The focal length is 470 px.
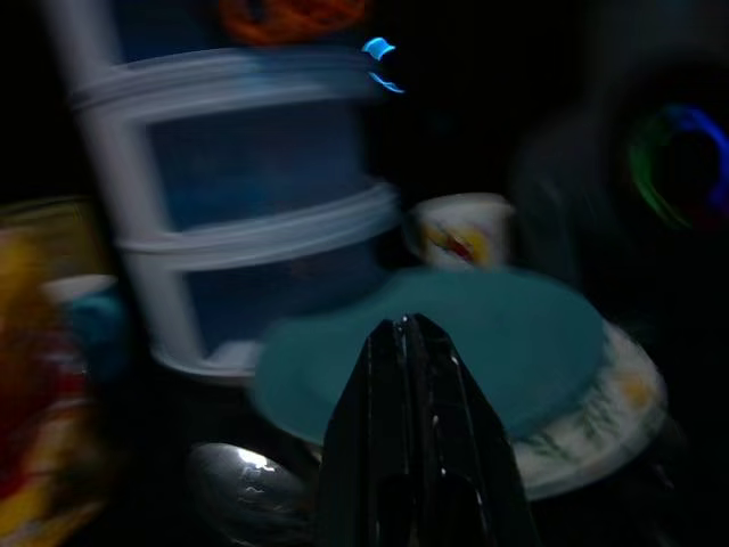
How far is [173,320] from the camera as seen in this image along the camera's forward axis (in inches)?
14.51

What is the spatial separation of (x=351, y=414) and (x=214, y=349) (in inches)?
12.89

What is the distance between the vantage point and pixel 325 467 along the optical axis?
2.84 inches

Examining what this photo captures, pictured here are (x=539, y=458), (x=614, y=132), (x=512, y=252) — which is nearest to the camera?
(x=539, y=458)

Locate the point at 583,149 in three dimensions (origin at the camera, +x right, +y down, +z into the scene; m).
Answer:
(0.146, -0.081, 0.321)

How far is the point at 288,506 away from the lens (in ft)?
0.68

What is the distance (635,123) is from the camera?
310 mm

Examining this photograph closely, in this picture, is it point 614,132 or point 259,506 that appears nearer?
point 259,506

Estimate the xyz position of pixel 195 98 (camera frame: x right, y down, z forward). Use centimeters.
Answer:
(-11.9, -11.3, 31.1)

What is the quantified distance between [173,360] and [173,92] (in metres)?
0.21

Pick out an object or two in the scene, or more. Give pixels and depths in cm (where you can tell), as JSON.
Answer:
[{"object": "blue plate", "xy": [457, 343]}, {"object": "large spoon", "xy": [245, 489], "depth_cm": 21.7}]

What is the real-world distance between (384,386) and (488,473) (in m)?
0.02

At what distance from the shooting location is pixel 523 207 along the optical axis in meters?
0.39

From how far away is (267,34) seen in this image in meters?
0.31

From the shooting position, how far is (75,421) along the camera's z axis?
0.771 feet

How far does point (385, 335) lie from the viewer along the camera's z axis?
97 millimetres

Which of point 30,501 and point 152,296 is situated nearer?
point 30,501

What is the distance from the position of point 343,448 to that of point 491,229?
37.7 cm
